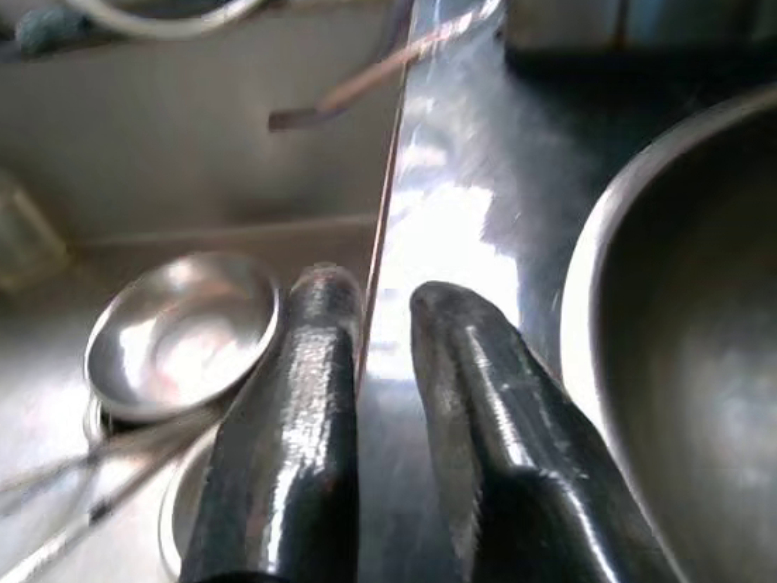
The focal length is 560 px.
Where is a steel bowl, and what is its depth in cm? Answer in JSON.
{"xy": [190, 326], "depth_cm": 53.7}
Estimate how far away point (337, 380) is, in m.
0.07
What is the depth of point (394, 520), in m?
0.13
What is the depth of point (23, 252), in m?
0.62
